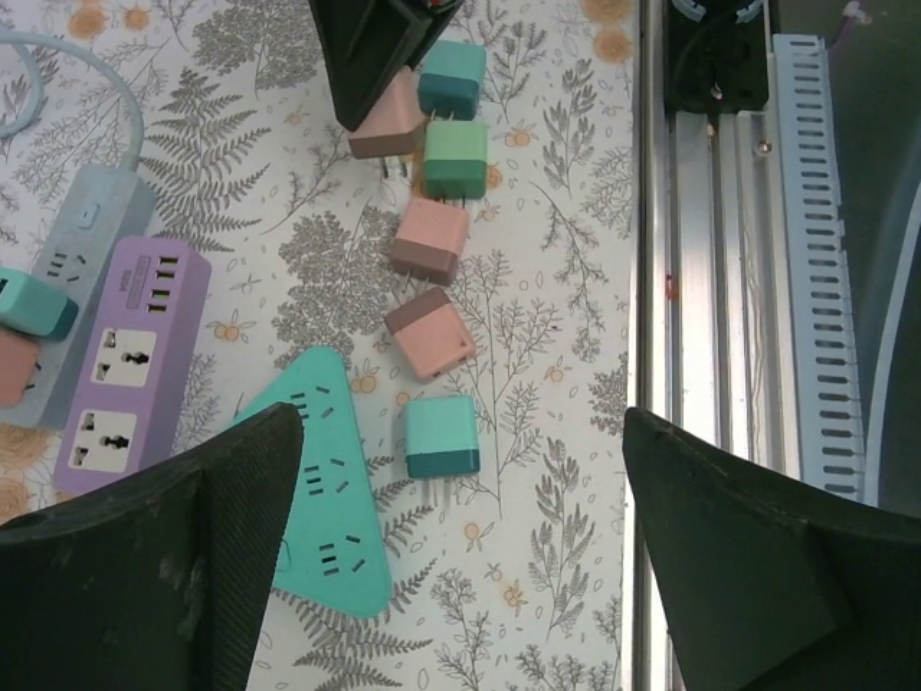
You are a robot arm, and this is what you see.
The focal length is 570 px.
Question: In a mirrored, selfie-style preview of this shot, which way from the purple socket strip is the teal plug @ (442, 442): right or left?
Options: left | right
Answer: left

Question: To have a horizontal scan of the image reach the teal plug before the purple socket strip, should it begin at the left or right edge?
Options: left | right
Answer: right

